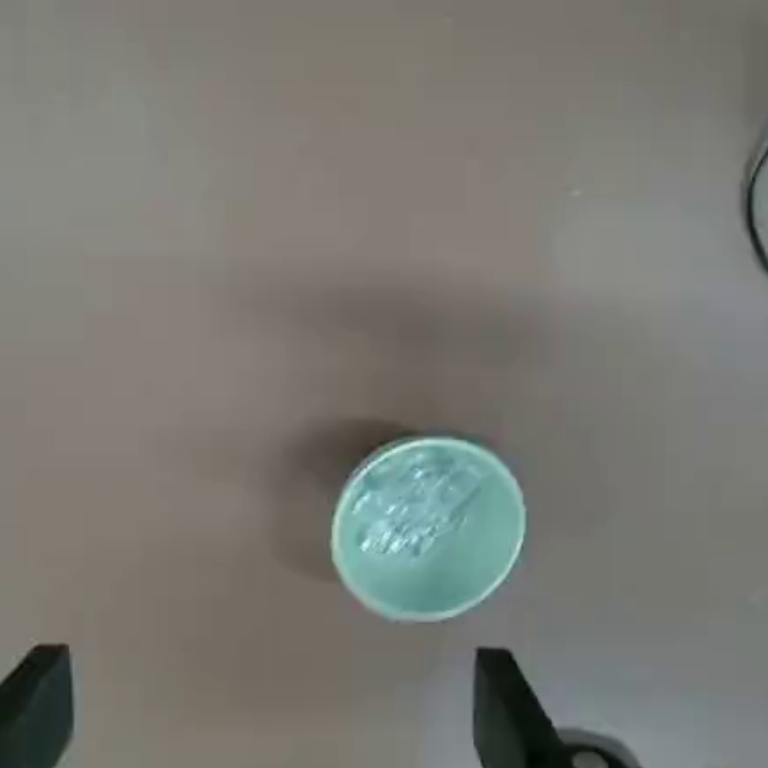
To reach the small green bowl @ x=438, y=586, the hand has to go right.
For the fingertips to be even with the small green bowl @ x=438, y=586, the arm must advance 11.1in.
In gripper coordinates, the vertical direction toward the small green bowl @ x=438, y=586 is down.
